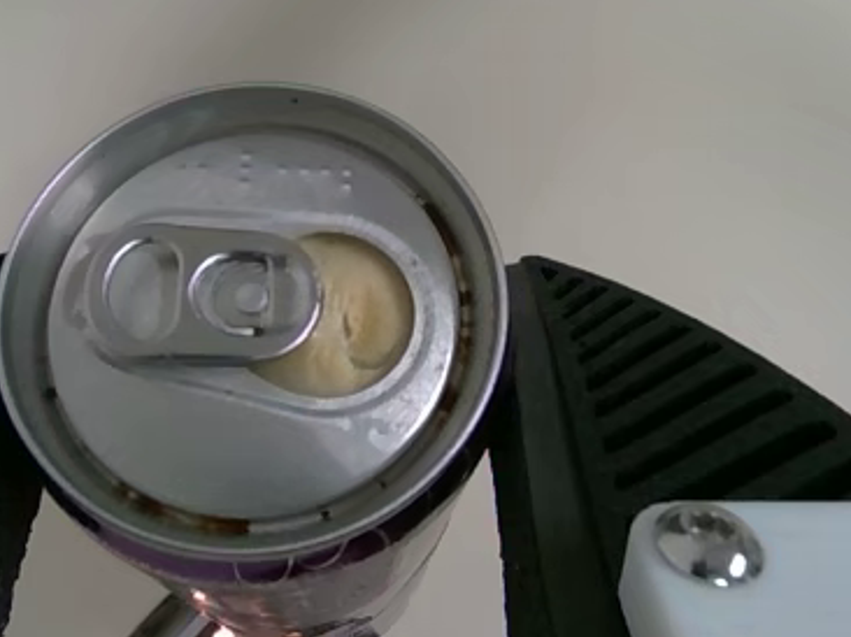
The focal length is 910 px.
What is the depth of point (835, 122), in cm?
36.6
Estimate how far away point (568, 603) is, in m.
0.074
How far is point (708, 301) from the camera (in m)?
0.316
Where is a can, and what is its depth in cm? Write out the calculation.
Location: (198, 280)
Opposite edges: (138, 565), (368, 105)
Size in the image = sqrt((368 - 138)^2 + (565 - 105)^2) = 514 px
Physical size ≈ 6.0 cm
Depth = focal length * physical size / size in the image = 910 * 6.0 / 514 = 10.6 cm
